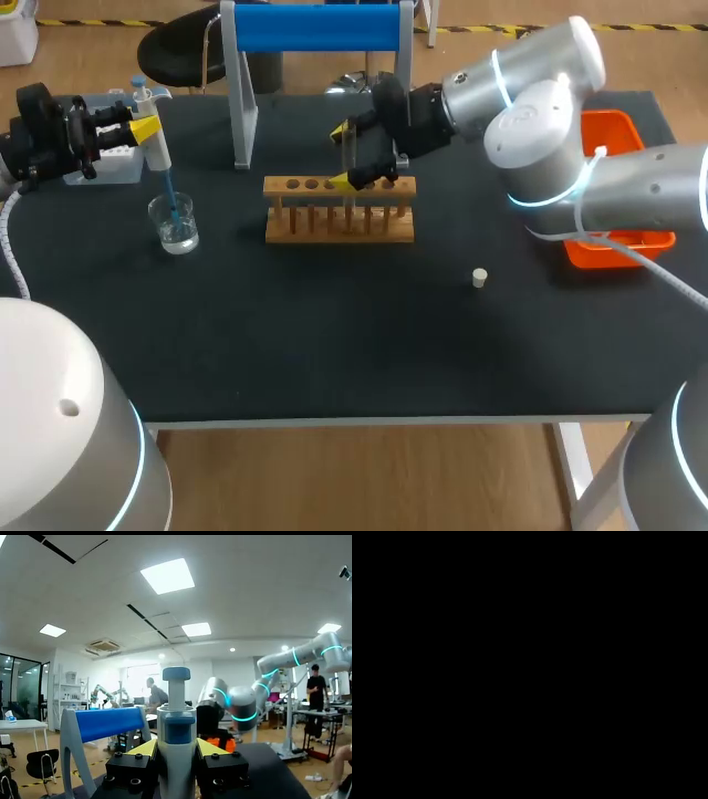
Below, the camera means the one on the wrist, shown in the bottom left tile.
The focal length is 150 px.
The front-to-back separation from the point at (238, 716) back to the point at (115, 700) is 7.9 feet.
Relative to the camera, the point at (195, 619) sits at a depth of 10.2 feet.
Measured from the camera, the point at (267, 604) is 7.7 feet away.
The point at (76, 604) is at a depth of 7.0 feet.
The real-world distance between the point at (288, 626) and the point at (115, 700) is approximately 14.1 feet.
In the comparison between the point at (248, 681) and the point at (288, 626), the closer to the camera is the point at (288, 626).
